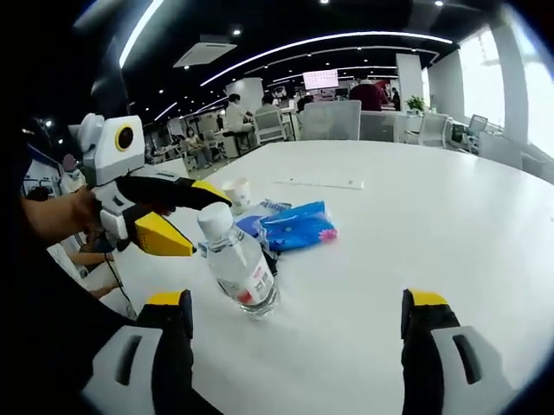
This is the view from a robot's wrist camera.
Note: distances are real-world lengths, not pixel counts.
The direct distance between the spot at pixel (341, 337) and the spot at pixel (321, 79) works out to 5.868 m.
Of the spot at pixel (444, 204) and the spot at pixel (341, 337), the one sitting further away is the spot at pixel (444, 204).
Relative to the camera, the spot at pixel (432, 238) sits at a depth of 0.357 m.
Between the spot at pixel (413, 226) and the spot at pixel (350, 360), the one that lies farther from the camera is the spot at pixel (413, 226).
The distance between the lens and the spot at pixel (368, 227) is 0.458 m.
